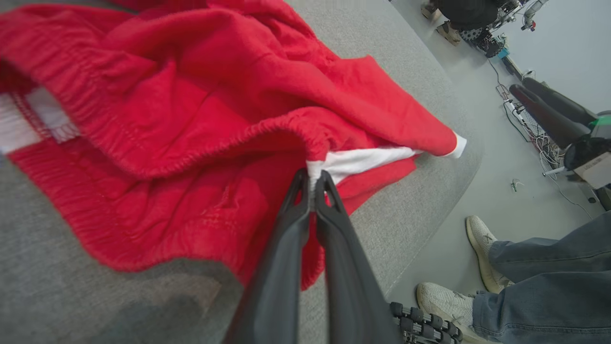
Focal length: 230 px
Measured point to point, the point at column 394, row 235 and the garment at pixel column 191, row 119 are 171 millimeters apart.
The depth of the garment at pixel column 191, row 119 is 121 millimeters.
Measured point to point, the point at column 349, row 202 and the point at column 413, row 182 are 99 millimeters apart.
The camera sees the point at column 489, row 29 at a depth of 2121 millimeters.
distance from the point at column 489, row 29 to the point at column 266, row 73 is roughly 2955 millimeters
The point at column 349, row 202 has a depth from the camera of 164 millimeters.
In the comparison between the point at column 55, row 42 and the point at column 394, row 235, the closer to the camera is the point at column 55, row 42.
